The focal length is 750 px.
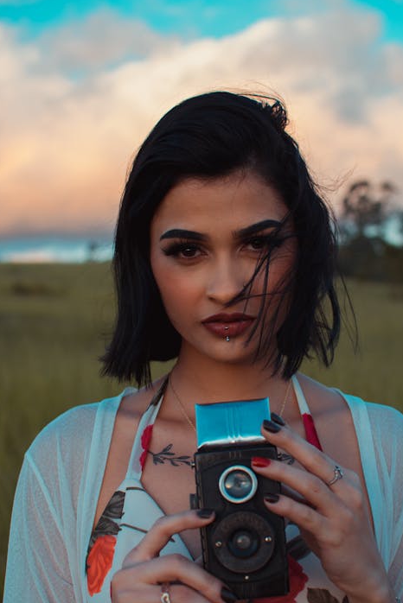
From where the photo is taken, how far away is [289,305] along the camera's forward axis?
1430 millimetres

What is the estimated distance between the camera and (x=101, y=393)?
20.5ft

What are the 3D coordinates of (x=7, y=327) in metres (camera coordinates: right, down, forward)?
(-3.84, 0.53, 14.95)

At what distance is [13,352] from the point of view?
9630 mm

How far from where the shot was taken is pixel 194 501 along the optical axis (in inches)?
43.9

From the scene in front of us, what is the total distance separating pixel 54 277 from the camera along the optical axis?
1386 inches

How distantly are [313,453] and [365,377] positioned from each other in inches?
240

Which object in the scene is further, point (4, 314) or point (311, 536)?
point (4, 314)

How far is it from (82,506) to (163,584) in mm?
322

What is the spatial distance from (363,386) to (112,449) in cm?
530

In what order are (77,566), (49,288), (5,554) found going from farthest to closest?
(49,288) → (5,554) → (77,566)

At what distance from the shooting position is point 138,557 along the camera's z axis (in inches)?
40.9

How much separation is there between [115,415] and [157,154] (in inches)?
19.7

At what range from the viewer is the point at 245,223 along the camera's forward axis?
1.34m

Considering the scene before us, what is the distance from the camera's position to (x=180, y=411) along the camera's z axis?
1.48m

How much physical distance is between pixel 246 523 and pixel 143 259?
653 mm

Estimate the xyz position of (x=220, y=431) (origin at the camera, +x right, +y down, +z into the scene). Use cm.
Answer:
(3, 19, 109)

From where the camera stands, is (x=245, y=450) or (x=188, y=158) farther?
(x=188, y=158)

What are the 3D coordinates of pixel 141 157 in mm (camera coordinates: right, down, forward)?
(-111, -266, 1426)

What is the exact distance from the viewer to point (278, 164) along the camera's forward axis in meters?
1.43

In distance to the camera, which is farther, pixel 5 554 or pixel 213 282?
pixel 5 554

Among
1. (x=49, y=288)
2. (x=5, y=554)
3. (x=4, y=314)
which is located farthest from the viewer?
(x=49, y=288)

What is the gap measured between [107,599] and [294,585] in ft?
1.03
